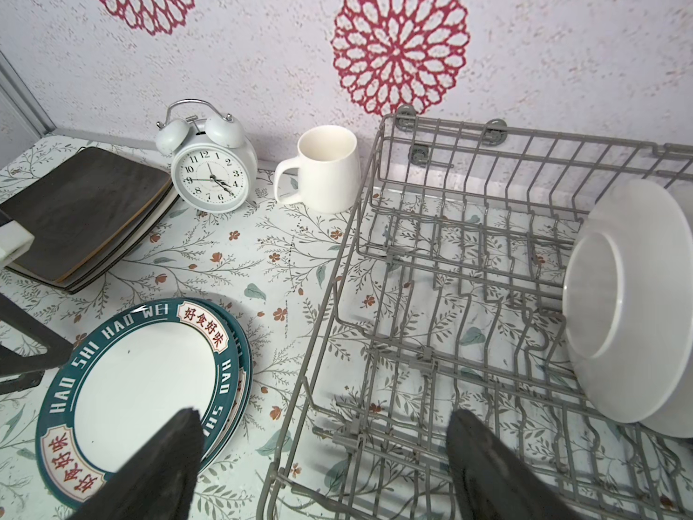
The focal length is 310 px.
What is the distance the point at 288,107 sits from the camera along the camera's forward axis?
0.489 meters

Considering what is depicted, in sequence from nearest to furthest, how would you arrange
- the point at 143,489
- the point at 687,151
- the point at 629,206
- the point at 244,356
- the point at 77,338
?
the point at 143,489 → the point at 629,206 → the point at 244,356 → the point at 77,338 → the point at 687,151

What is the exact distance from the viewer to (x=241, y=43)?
0.430m

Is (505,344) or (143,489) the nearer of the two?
(143,489)

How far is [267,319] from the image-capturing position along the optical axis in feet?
1.203

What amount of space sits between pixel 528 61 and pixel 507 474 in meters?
0.438

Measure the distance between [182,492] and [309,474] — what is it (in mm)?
232

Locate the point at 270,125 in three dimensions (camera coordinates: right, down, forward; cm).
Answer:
(-13.2, -21.5, 52.2)

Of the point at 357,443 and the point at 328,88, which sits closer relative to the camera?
the point at 357,443

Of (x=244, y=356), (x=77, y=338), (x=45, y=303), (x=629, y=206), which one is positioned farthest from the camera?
(x=45, y=303)

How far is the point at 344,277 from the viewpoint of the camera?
0.377 meters

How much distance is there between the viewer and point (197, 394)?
310mm

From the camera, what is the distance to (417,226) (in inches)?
17.47

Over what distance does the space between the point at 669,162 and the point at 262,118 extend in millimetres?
565

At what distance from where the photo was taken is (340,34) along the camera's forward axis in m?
0.397

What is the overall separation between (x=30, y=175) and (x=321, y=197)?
542 mm

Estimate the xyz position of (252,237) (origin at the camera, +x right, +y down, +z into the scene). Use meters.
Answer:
(-0.137, -0.030, 0.438)

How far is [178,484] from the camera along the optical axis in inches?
3.34

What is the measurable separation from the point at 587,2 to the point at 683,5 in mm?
81

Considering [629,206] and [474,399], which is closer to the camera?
[629,206]

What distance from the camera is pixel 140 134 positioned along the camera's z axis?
0.600 metres

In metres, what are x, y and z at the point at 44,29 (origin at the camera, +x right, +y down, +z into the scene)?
(-0.504, -0.358, 0.475)

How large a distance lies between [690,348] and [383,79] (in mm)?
392
